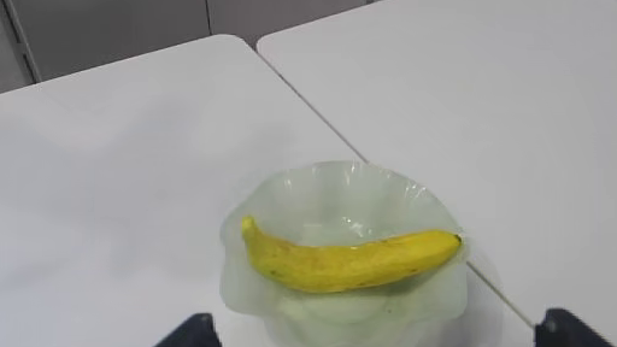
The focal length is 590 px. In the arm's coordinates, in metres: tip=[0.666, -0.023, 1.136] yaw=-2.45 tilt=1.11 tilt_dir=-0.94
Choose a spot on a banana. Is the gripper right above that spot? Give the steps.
Banana: at (350, 256)
Where the gripper would land: below the picture
Gap right in the picture ≈ 0.021 m
Gap up in the picture ≈ 0.217 m
Picture right, in the arm's axes = (cos(yaw), sin(yaw)) = (cos(-2.45), sin(-2.45)) = (-0.770, -0.638)
Picture up, in the arm's axes = (-sin(yaw), cos(yaw)) = (0.638, -0.770)
Move = gap right · picture right + gap up · picture up = 0.021 · (-0.770, -0.638) + 0.217 · (0.638, -0.770) = (0.122, -0.180) m
New position = tip + move = (0.666, -0.023) + (0.122, -0.180) = (0.788, -0.203) m
Distance to move = √(0.122² + (-0.180)²) = 0.217 m
Lined up (within 0.02 m)? 0.217 ≥ 0.02, so no
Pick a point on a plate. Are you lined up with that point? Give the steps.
Plate: at (357, 328)
Where the gripper would land: below the picture
Gap right in the picture ≈ 0.031 m
Gap up in the picture ≈ 0.169 m
Picture right, in the arm's axes = (cos(yaw), sin(yaw)) = (cos(-2.45), sin(-2.45)) = (-0.770, -0.638)
Picture up, in the arm's axes = (-sin(yaw), cos(yaw)) = (0.638, -0.770)
Move = gap right · picture right + gap up · picture up = 0.031 · (-0.770, -0.638) + 0.169 · (0.638, -0.770) = (0.084, -0.150) m
New position = tip + move = (0.666, -0.023) + (0.084, -0.150) = (0.750, -0.173) m
Distance to move = √(0.084² + (-0.150)²) = 0.172 m
Lined up (within 0.02 m)? 0.172 ≥ 0.02, so no
